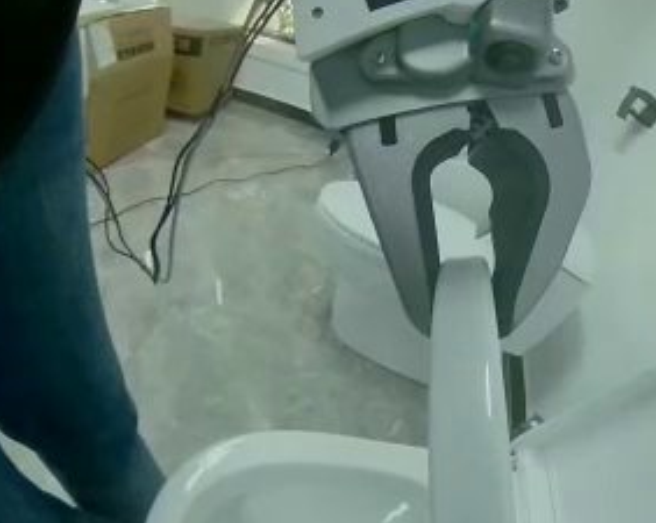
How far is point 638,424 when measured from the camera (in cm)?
28.1

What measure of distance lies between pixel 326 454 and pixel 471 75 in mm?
444

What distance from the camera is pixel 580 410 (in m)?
0.360

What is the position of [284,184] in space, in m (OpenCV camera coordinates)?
(-0.217, -0.378, 1.922)

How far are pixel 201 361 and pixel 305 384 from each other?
30.6cm

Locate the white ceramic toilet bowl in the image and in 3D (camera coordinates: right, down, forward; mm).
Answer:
(277, 500), at (-104, 348, 483)

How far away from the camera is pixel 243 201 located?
1735mm

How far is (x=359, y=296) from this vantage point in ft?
3.516

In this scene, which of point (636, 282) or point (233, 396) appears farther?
point (233, 396)

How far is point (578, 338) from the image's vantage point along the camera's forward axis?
0.837m

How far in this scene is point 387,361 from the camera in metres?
1.099

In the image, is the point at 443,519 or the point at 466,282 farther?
the point at 466,282

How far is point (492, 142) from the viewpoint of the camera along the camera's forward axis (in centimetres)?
16.0

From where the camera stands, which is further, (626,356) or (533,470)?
(626,356)

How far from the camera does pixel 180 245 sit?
56.30 inches

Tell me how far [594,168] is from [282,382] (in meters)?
1.478

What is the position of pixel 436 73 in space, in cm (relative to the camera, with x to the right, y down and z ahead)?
(3.5, -7.4, 13.4)

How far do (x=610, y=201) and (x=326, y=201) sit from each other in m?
0.959
